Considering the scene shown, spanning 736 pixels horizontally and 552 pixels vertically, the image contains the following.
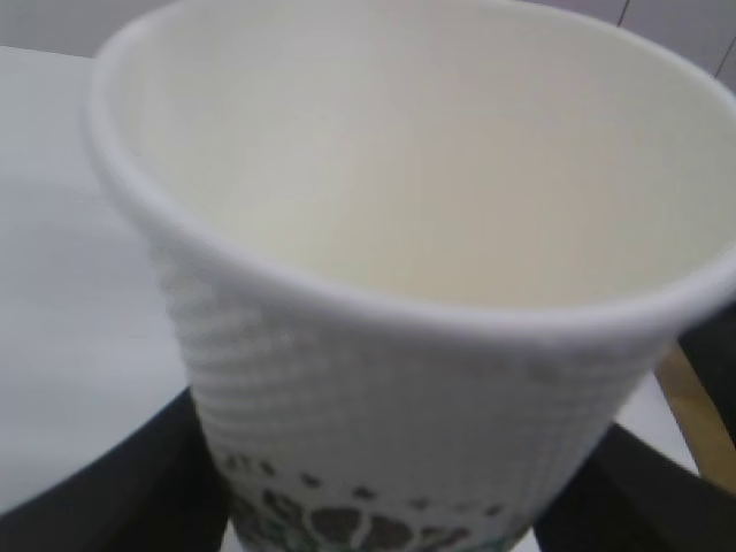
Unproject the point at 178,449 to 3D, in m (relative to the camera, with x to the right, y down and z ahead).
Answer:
(-0.025, 0.025, 0.075)

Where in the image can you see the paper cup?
(403, 230)

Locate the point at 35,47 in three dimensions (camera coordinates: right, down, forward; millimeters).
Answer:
(-252, -159, 425)

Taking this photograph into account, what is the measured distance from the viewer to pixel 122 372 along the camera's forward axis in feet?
0.73

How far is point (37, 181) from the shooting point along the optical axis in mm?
297

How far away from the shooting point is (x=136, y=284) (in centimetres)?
25.8

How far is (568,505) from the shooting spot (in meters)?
0.08

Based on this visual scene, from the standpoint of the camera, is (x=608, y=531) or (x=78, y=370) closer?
(x=608, y=531)

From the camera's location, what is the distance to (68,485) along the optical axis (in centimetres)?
6.8

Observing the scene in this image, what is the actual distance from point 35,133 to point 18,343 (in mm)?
158

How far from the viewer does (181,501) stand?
7.6 cm

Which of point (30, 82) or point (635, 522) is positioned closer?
point (635, 522)

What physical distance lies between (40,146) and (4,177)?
0.111ft

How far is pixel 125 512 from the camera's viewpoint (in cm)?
6.4

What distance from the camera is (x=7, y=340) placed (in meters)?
0.22

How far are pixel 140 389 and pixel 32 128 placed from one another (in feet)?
0.66

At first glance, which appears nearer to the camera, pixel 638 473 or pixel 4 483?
pixel 638 473

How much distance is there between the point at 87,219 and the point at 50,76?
157 millimetres
